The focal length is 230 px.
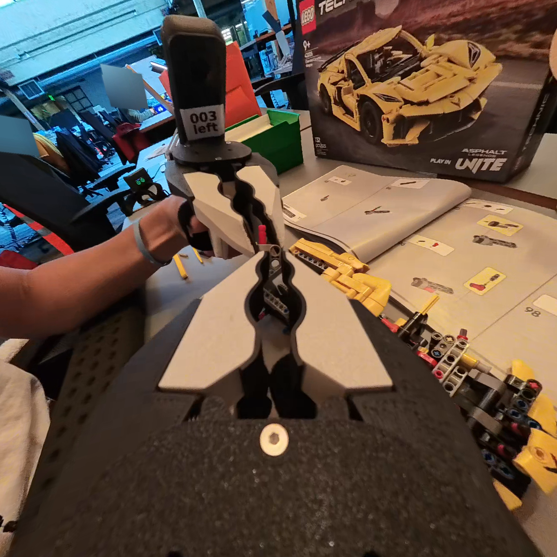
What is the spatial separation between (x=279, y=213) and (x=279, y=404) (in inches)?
6.30

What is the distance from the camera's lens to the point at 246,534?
3.8 centimetres

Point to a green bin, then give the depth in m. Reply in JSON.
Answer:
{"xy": [277, 141], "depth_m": 0.521}

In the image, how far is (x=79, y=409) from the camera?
0.244m

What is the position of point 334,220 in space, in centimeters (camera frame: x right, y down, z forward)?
(8.5, -8.8, 35.6)

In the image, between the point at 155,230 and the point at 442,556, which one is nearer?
the point at 442,556

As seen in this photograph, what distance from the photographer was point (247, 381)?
0.236ft

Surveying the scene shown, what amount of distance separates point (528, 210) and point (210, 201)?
0.346 meters

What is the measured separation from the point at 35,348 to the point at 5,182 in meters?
0.886

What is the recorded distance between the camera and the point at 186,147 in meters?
0.219

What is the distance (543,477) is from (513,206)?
0.280m

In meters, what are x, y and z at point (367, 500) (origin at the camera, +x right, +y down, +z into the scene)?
(0.016, 0.039, 0.042)

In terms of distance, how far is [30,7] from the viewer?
3.999 m

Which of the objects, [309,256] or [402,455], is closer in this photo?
[402,455]

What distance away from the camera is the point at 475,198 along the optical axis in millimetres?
314

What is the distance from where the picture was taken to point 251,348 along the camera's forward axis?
0.075 metres

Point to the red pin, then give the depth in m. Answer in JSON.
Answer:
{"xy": [261, 233], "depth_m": 0.148}

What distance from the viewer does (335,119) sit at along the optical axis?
1.543ft

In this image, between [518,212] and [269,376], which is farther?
[518,212]
